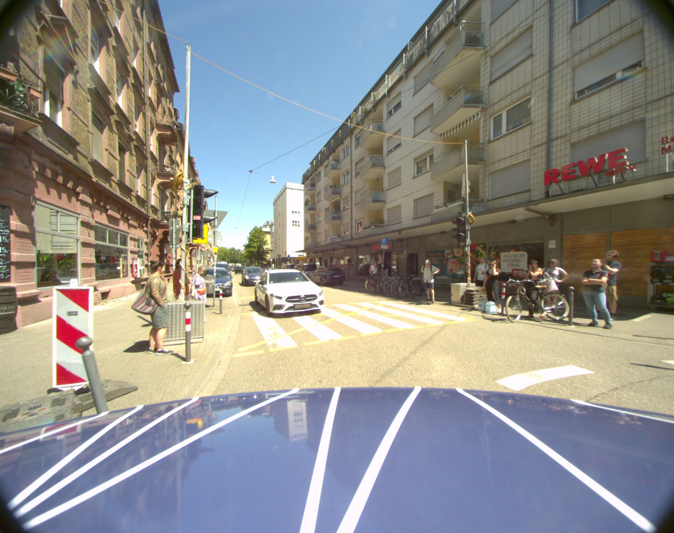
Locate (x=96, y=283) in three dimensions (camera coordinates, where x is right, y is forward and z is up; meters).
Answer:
(-9.60, 9.38, -0.56)

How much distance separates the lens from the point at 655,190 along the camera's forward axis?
20.1 feet

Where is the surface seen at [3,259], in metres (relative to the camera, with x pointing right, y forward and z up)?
(-7.52, 5.32, 0.21)

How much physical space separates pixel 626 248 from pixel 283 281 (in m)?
11.6

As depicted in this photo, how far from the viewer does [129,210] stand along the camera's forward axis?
12.2 meters

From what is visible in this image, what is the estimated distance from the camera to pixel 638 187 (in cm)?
612

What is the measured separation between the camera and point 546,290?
6145mm

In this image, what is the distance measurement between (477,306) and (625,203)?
17.4 ft

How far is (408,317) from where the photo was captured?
7.81 metres

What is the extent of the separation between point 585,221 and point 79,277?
1799cm

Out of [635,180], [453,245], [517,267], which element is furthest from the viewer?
[453,245]

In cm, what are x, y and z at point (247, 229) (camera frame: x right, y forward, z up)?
(-1570, 4109, 682)

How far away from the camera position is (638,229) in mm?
7407

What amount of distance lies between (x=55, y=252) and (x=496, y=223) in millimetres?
16384

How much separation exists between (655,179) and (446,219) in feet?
21.5

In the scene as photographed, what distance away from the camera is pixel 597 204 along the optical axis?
7416 millimetres

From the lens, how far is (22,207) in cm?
581

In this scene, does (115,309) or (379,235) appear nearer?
(115,309)

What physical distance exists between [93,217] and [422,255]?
16.5 m

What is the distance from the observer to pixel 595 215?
27.2ft

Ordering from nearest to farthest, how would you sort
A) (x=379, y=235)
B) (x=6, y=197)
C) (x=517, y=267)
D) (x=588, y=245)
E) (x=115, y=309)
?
(x=115, y=309), (x=6, y=197), (x=588, y=245), (x=517, y=267), (x=379, y=235)

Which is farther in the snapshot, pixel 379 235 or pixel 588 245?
pixel 379 235

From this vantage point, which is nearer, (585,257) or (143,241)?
(585,257)
